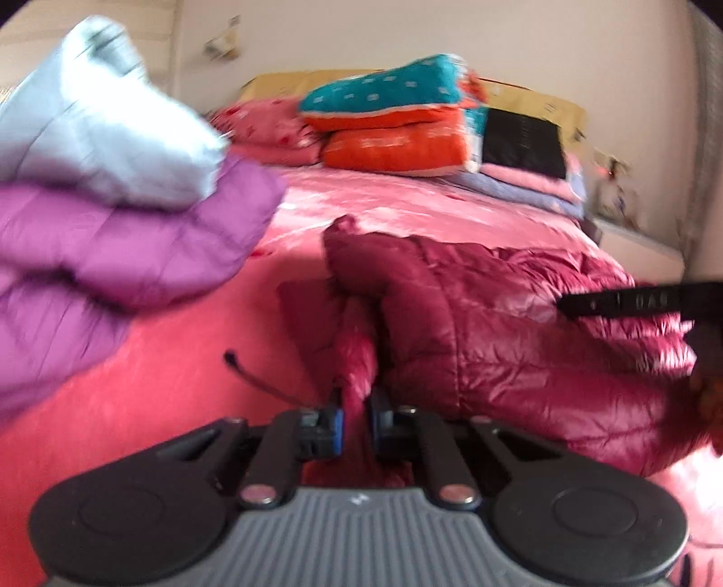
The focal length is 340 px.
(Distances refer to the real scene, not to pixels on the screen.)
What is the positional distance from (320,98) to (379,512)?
134.2 cm

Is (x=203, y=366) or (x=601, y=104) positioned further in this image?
(x=601, y=104)

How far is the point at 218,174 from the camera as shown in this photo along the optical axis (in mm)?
246

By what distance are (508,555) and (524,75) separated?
1831 millimetres

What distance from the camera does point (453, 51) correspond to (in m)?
1.226

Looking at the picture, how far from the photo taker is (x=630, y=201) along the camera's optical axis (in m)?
1.216

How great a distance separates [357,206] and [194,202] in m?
0.493

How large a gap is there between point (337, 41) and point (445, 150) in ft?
3.584

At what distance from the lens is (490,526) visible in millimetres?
51

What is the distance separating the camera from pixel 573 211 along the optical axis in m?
1.033

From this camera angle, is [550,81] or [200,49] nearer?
[550,81]

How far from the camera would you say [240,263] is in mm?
273

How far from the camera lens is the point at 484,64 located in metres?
1.210

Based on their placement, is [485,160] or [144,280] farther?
[485,160]

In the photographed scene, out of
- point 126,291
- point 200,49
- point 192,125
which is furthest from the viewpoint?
point 200,49

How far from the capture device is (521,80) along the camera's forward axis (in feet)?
3.886

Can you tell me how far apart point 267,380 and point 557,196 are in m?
1.247

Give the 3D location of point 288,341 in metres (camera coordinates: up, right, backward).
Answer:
(-0.017, -0.051, -0.243)

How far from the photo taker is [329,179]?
0.961 meters

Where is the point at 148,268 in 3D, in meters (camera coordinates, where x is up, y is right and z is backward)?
(0.032, -0.138, -0.188)

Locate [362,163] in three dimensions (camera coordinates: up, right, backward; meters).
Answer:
(0.566, 0.013, -1.144)

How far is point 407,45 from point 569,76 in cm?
83.2

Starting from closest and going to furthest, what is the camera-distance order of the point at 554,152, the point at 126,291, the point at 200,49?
the point at 126,291, the point at 554,152, the point at 200,49
